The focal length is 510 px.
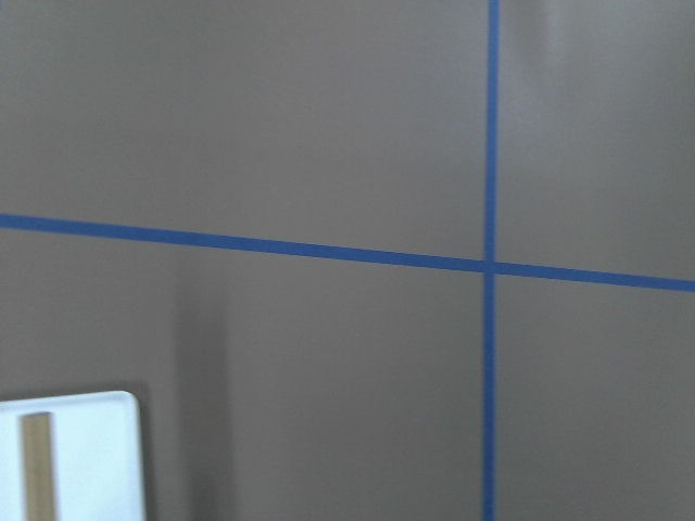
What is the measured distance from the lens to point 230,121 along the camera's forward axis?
396mm

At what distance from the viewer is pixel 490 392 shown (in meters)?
0.404

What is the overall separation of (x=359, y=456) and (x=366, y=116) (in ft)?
0.882

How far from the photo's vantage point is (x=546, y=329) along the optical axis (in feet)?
1.380

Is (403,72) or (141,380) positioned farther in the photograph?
(403,72)

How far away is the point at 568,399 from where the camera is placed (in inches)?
16.36

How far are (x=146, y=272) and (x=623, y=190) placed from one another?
0.409m

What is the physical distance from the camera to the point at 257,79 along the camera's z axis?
1.326 ft

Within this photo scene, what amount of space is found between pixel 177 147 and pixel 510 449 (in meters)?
0.352

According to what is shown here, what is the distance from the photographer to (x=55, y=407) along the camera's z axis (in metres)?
0.345

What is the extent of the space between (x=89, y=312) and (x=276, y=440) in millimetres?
162

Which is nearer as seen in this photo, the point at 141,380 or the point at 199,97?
the point at 141,380

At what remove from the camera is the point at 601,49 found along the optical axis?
467 millimetres

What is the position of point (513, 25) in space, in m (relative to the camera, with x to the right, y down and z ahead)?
(0.148, -0.214, 0.454)

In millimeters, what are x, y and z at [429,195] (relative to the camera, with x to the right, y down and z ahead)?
(67, -56, 417)

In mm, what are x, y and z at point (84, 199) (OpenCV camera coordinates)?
(-193, -47, 369)

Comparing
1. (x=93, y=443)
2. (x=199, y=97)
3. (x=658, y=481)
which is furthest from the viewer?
(x=658, y=481)

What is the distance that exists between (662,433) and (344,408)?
0.276 metres

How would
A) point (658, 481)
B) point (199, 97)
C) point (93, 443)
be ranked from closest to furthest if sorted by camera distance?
1. point (93, 443)
2. point (199, 97)
3. point (658, 481)

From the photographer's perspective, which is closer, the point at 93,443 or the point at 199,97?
the point at 93,443

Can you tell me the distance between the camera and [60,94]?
0.375 meters

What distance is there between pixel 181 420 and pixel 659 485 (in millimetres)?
391

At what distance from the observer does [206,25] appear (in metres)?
0.402
